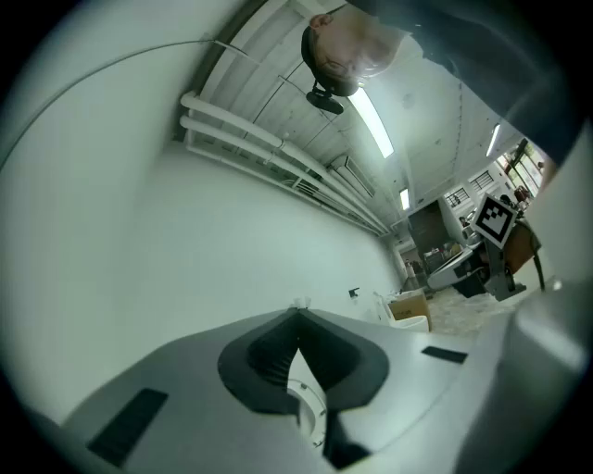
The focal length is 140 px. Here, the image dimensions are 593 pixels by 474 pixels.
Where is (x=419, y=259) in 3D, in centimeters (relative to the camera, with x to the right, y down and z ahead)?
(401.2, 64.8, 361.1)

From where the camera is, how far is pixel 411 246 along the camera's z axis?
150.86 inches

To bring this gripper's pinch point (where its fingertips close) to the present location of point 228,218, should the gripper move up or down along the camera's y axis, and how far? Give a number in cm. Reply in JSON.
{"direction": "up", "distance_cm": 23.8}

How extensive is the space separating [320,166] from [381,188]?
173.6cm

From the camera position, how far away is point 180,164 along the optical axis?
973mm

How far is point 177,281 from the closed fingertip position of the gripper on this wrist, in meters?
0.902

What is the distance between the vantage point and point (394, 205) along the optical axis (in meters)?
3.265

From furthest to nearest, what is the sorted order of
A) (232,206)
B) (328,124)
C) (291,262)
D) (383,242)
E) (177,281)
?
(383,242)
(328,124)
(291,262)
(232,206)
(177,281)

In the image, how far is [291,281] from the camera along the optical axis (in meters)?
1.227

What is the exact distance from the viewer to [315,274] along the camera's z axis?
148.9 centimetres

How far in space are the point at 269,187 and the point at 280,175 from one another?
1.686 ft

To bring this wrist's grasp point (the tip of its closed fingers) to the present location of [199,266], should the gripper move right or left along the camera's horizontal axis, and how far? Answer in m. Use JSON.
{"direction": "left", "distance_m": 0.624}

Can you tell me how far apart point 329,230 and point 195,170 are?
1922 millimetres

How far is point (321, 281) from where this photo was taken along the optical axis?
1502 millimetres

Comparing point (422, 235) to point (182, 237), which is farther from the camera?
point (422, 235)

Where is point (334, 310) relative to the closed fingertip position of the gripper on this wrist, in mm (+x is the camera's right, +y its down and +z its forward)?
(418, 735, 1304)

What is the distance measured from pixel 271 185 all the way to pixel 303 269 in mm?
1156

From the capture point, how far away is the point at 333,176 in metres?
2.081

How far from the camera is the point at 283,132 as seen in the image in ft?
5.173

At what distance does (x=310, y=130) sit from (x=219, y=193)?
1467 millimetres

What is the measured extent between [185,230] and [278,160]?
128.8 centimetres

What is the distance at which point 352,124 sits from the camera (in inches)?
61.30

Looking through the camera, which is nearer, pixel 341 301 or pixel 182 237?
pixel 182 237

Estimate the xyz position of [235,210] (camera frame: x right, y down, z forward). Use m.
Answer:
(-0.542, -0.265, 1.187)

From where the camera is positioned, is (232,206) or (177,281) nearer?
(177,281)

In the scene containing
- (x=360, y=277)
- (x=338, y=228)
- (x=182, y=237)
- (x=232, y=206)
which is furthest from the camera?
(x=338, y=228)

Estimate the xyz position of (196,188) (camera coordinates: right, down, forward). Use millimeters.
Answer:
(-848, -443, 1007)
